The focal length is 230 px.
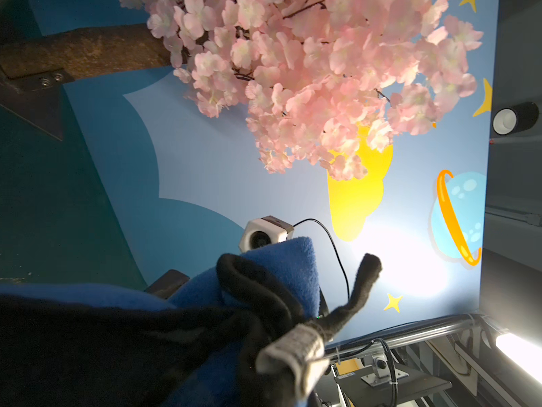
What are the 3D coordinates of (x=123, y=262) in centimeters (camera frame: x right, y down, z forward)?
(-31.0, 11.7, 48.8)

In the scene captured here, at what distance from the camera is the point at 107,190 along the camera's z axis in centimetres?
51.7

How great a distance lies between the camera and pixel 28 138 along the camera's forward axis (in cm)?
35.6

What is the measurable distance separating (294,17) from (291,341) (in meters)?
0.35

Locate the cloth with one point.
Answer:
(275, 274)

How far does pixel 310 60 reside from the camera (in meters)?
0.30

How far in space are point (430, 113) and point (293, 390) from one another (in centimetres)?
28.2

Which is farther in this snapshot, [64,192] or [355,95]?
[64,192]

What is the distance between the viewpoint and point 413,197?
579 mm

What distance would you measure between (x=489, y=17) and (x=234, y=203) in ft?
2.20

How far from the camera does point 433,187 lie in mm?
576

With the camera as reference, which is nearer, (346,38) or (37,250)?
(346,38)

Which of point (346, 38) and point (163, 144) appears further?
point (163, 144)

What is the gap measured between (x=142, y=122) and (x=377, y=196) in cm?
56.8

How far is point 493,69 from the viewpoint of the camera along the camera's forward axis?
20.50 inches

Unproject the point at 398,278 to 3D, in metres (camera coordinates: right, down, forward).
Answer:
(0.368, 0.202, 0.623)

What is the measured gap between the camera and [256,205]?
1.825ft

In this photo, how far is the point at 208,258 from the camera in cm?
57.3
